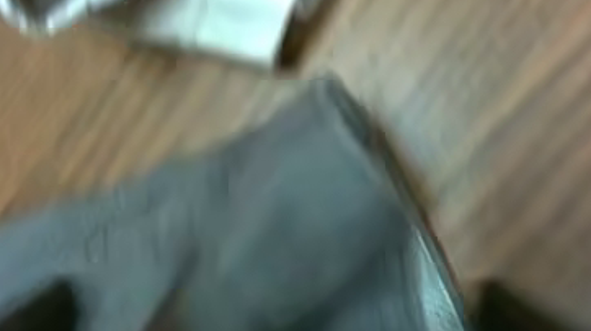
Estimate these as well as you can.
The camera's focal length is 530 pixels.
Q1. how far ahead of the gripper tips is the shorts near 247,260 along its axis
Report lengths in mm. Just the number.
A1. 65

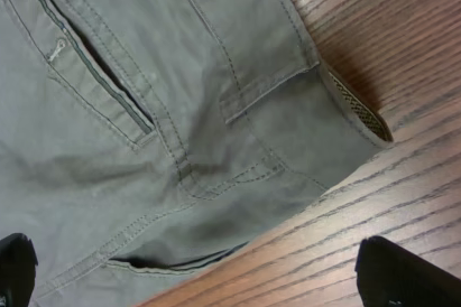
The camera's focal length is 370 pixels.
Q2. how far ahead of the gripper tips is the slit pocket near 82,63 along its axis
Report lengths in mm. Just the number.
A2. 129

